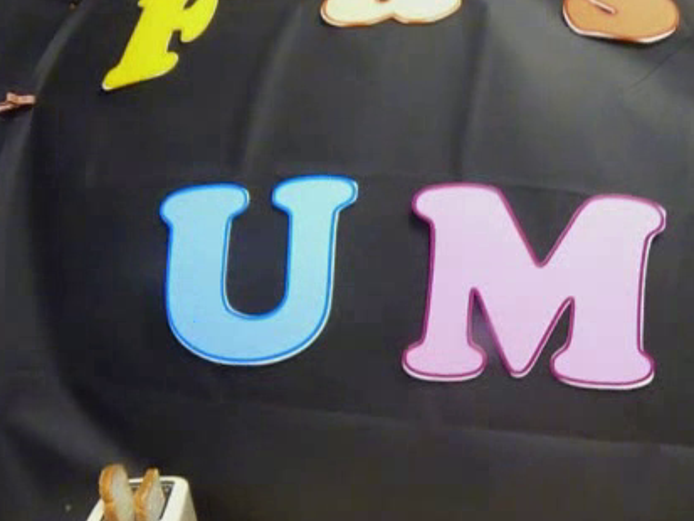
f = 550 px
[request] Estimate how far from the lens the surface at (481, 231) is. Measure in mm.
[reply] About 748 millimeters.
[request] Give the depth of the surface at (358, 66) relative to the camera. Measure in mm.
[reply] Estimated at 844 millimeters.
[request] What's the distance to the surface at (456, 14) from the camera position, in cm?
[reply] 82.3 centimeters.
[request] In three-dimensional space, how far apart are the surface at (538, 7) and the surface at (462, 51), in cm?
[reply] I'd say 16.0 centimeters.
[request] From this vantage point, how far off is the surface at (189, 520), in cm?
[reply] It's 62.2 centimeters away.
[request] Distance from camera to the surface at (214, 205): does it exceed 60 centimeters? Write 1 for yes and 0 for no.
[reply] 1
